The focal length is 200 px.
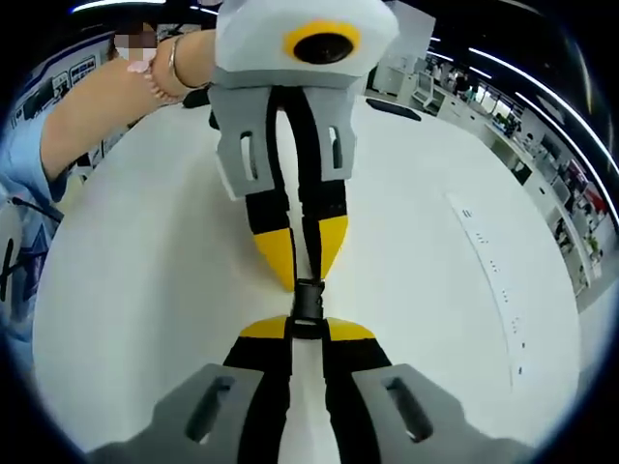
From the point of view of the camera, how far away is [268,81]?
0.239ft

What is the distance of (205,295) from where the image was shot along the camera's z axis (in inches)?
4.83

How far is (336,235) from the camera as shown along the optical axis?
122 millimetres

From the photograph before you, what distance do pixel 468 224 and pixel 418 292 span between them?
0.143 m

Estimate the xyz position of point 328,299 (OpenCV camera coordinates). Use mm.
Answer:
(13, 47, 134)

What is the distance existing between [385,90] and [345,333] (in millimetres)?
4229

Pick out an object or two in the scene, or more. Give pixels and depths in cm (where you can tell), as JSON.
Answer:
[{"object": "buckle", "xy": [308, 304], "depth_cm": 12.2}, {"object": "strip", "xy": [494, 275]}]

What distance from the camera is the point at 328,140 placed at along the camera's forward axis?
102 mm

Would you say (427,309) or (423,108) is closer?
(427,309)

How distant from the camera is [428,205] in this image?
21.1cm

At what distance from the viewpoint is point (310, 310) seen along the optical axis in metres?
0.120

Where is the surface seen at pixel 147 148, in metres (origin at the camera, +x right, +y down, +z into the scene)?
(-0.251, -0.128, 0.224)

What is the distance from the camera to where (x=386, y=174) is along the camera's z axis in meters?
0.234

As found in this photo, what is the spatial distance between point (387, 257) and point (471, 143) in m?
0.623

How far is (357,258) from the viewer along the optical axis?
0.157 m

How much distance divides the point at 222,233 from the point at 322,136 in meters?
0.107

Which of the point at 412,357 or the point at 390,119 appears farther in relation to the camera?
the point at 390,119

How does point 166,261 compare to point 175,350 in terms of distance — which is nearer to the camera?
point 175,350
